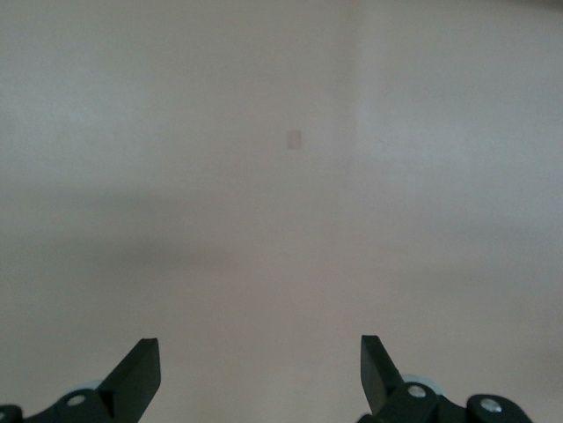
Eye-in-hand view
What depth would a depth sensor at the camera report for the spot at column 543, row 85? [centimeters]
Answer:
55.8 cm.
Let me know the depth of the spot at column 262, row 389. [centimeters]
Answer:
62.4 cm.
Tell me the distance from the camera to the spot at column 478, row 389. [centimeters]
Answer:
63.9 cm.
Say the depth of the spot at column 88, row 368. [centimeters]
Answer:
60.5 cm.
